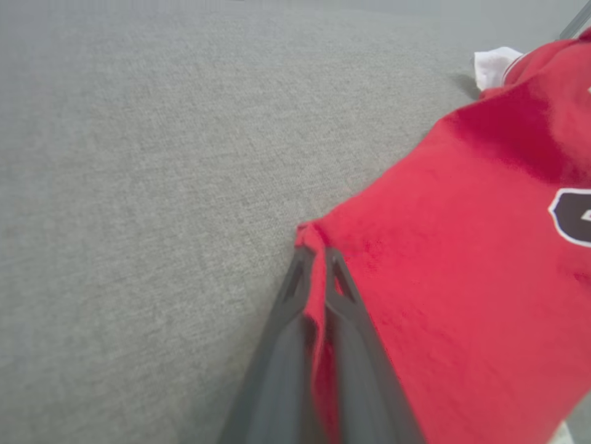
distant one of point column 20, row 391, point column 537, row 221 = Point column 537, row 221
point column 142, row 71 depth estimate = 15 centimeters
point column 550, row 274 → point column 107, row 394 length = 15 centimeters
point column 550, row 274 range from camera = 11 centimeters
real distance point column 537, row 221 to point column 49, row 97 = 21 centimeters
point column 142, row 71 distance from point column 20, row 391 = 14 centimeters
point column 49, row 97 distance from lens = 13 centimeters
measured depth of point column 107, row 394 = 8 centimeters
